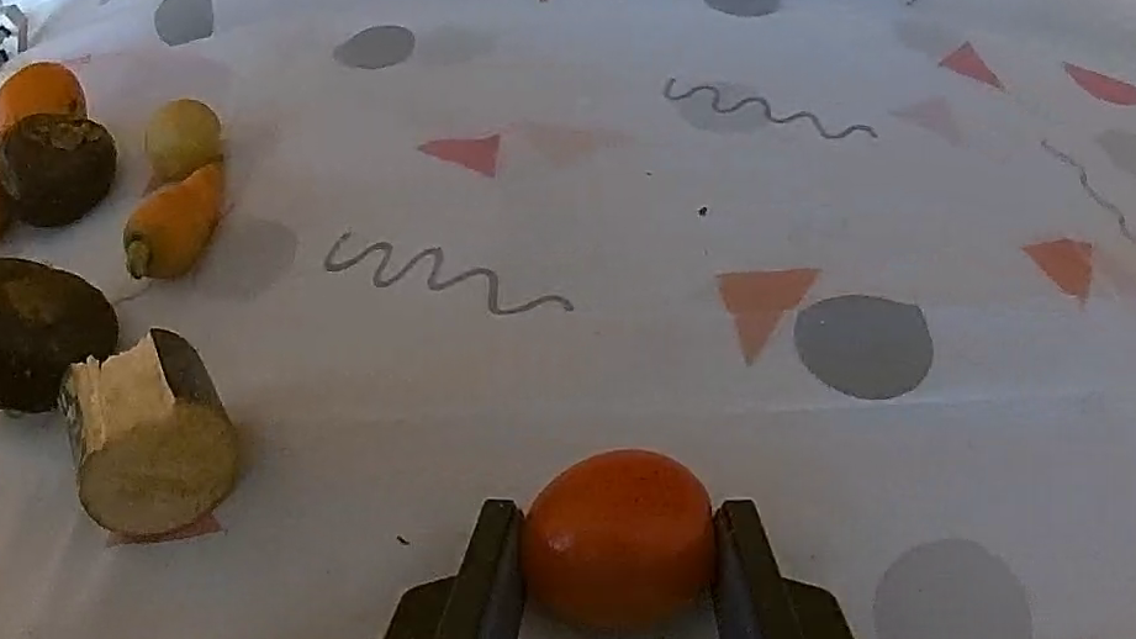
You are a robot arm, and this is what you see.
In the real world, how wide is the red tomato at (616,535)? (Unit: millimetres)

29 mm

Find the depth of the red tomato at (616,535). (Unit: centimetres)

10.7 cm

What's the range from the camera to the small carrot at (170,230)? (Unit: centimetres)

16.9 cm

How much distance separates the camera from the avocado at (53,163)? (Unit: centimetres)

18.3 cm

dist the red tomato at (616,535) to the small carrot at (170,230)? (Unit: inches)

5.5 in

